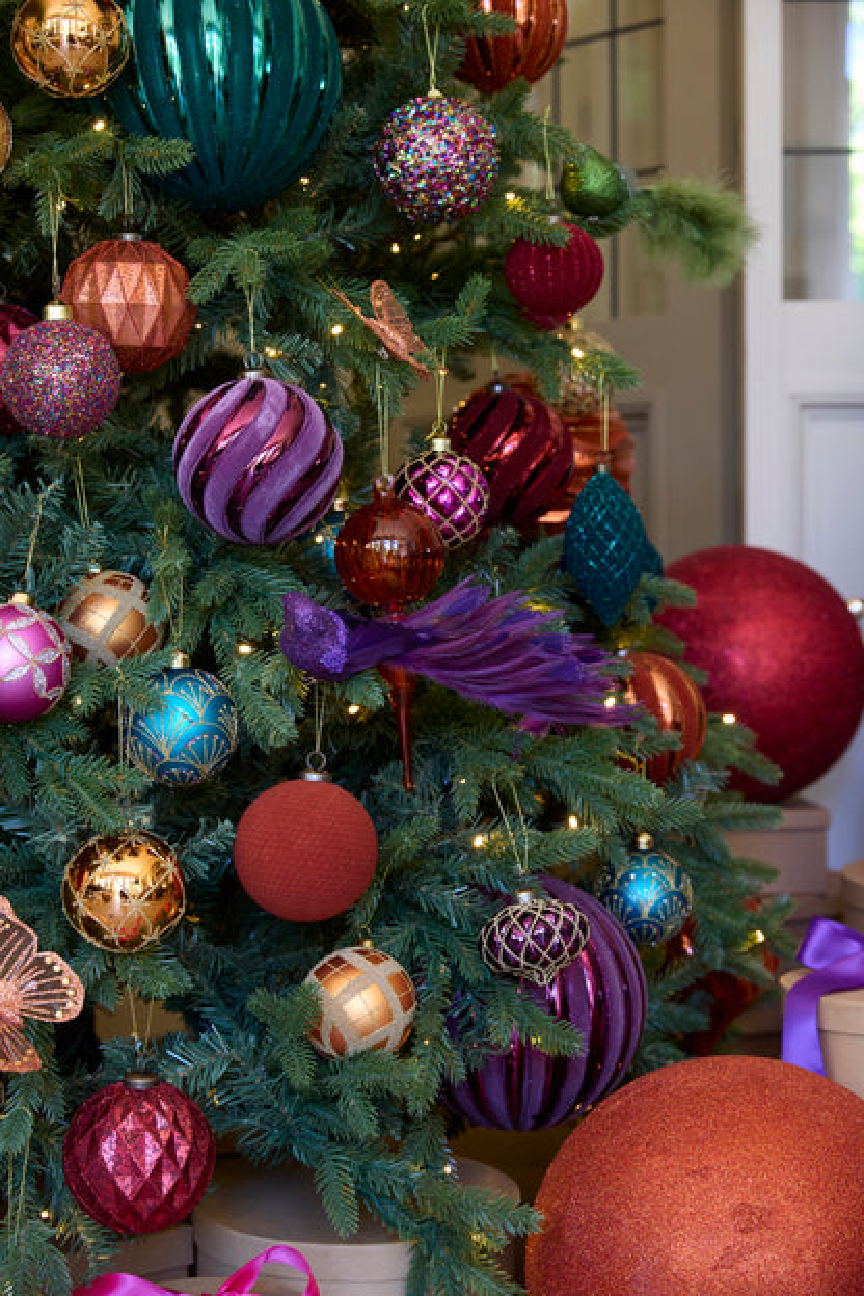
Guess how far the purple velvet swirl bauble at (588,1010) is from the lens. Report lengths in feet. 4.9
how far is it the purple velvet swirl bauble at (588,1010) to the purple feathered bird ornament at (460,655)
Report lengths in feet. 0.8
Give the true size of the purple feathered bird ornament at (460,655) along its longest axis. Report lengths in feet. 0.7
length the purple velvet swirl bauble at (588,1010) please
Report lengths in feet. 0.5
